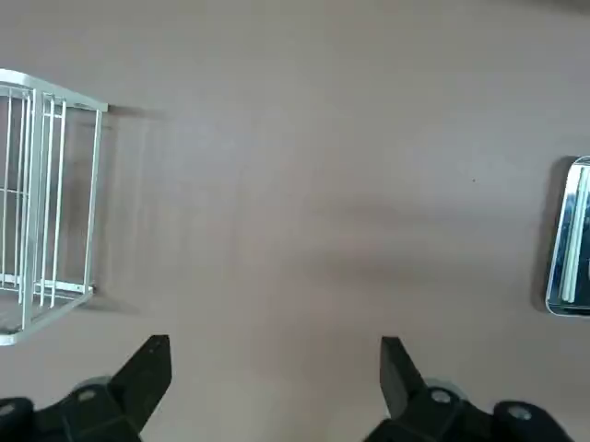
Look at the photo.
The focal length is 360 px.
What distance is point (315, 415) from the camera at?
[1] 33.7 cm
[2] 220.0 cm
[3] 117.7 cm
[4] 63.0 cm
[4] 63.0 cm
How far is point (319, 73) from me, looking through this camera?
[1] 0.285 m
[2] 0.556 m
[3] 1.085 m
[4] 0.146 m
[2] 0.556 m
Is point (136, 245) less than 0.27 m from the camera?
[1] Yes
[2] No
[2] No
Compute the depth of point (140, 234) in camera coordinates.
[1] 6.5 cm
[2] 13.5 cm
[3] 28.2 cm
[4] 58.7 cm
[4] 58.7 cm
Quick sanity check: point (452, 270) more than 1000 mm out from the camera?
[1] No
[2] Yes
[1] No
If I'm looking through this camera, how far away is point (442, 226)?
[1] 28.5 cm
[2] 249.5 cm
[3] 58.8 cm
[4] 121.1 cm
[3] 58.8 cm
